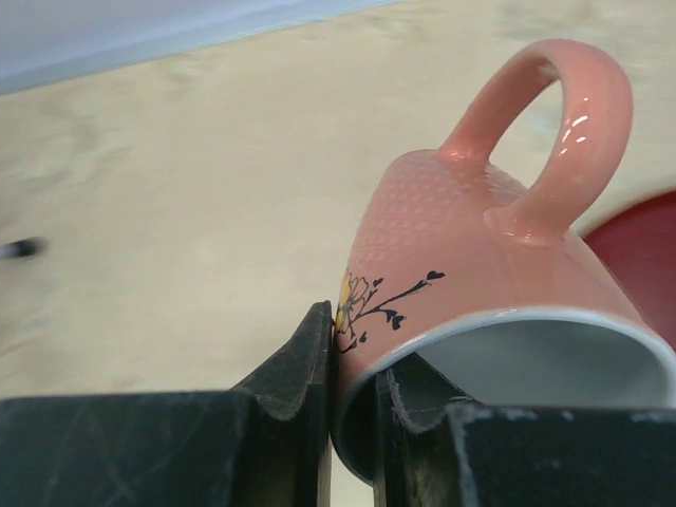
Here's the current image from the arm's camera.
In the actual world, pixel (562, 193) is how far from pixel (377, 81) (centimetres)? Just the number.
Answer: 37.1
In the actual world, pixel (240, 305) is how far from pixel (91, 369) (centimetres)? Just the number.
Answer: 17.5
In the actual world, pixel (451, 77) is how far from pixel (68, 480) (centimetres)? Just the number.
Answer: 43.4
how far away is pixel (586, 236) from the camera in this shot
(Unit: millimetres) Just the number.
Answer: 351
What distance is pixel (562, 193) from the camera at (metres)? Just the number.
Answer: 0.090
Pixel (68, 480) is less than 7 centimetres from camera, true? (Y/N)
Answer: Y
